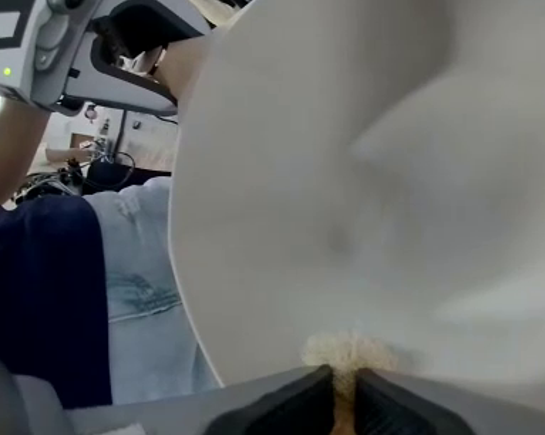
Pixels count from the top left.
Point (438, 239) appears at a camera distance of 11.7 cm.
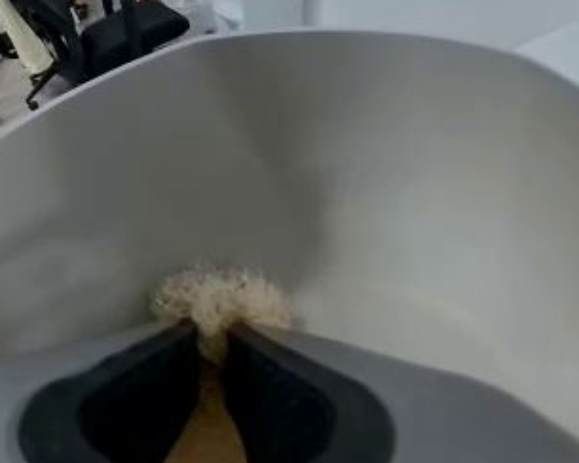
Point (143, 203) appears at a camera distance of 11.2 cm.
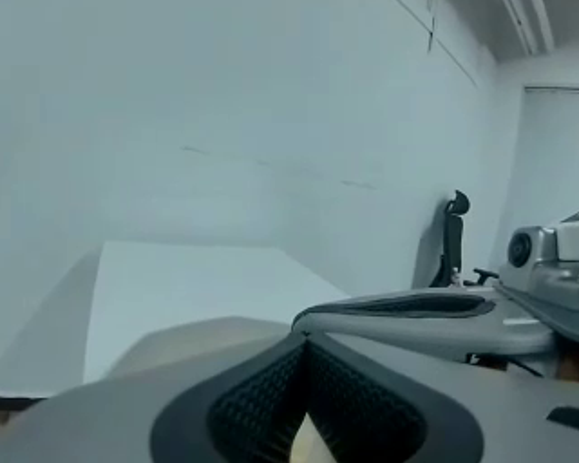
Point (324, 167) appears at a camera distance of 130.2 cm.
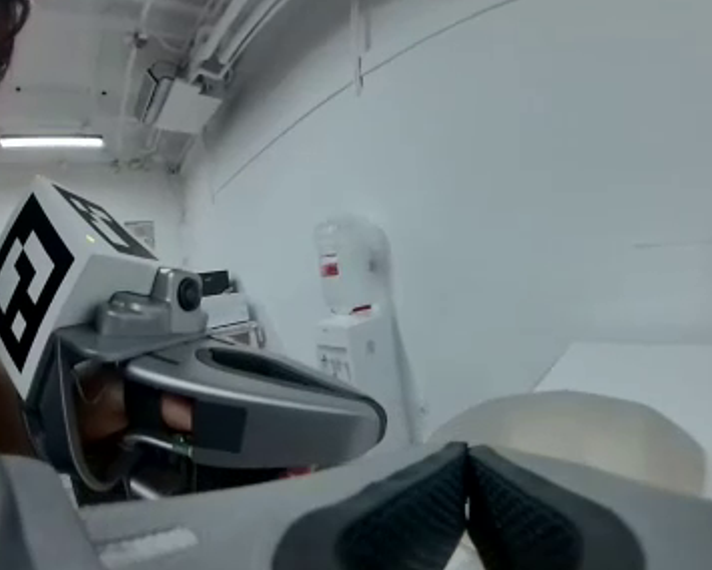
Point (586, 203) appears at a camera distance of 83.9 cm.
